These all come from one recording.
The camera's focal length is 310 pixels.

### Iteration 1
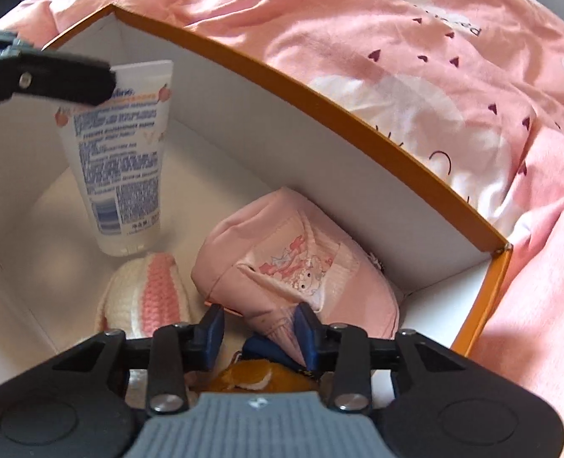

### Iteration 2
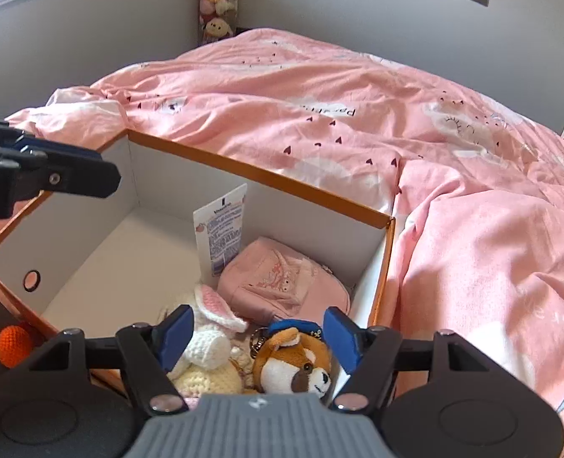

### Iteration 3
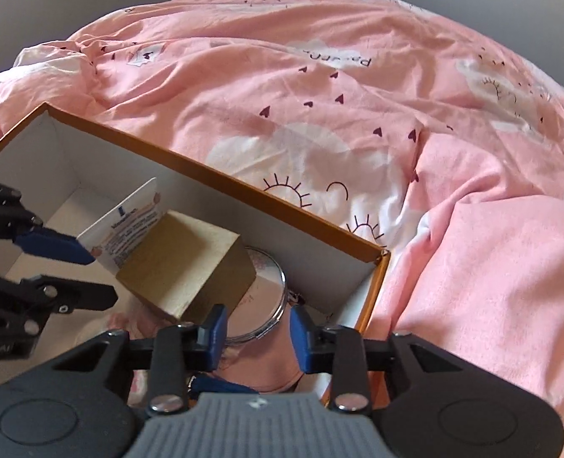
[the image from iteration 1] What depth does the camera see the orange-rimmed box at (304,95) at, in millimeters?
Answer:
138 mm
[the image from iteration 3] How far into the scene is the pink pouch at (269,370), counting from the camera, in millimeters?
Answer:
197 mm
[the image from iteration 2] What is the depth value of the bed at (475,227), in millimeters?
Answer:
284 mm
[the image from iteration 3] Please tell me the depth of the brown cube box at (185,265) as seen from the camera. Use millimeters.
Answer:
168 mm
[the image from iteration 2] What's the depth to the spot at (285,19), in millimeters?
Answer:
1823 mm
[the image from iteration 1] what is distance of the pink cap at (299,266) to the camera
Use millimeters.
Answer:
193 mm
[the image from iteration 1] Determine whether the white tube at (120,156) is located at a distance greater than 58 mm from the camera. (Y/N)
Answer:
Y
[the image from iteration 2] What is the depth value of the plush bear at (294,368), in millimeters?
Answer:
218 mm
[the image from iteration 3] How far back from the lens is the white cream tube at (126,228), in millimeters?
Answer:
172 mm
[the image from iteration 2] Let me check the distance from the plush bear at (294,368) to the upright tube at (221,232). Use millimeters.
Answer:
135 mm
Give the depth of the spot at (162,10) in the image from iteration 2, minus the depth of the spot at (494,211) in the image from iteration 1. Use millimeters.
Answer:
1297 mm
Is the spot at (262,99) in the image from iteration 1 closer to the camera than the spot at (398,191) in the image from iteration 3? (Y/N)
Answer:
Y
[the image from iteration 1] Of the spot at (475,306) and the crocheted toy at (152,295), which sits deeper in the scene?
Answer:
the crocheted toy at (152,295)
